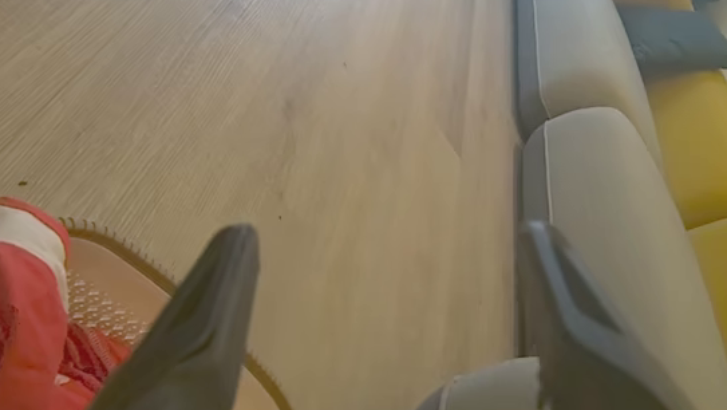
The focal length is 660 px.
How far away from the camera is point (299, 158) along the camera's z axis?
97.3 centimetres

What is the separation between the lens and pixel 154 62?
78.5cm

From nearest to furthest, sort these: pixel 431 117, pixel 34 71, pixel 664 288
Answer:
pixel 34 71 < pixel 664 288 < pixel 431 117

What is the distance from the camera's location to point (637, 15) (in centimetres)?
280.1

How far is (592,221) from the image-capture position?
5.000 feet

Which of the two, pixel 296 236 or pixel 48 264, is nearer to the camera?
pixel 48 264

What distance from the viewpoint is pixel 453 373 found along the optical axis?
45.15 inches

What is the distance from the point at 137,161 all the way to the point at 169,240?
91mm

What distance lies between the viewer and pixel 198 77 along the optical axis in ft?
2.763

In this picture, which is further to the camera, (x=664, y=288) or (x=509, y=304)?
(x=509, y=304)

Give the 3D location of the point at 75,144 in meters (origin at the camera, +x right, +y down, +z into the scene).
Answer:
(-0.283, -0.061, 0.654)

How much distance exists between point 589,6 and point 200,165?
6.408 ft

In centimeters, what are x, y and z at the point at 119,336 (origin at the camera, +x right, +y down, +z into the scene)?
(-18.4, 9.9, 51.0)

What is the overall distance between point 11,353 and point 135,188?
36.5 centimetres

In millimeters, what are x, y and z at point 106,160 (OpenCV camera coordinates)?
(-262, -47, 679)

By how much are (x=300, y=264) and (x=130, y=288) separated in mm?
410

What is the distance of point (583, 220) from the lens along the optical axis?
1.542 meters

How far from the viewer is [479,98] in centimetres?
184.5

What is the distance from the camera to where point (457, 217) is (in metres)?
1.409

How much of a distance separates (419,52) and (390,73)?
8.91 inches

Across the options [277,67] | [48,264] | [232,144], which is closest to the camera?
[48,264]

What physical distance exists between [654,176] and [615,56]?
0.566 metres

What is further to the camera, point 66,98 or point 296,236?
point 296,236
